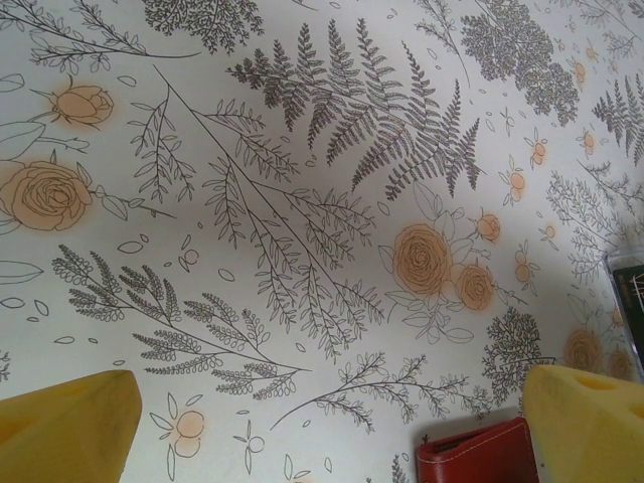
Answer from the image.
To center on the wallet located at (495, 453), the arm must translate right.
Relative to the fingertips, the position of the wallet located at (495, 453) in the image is lower.
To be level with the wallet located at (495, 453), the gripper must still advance 2.6 in.
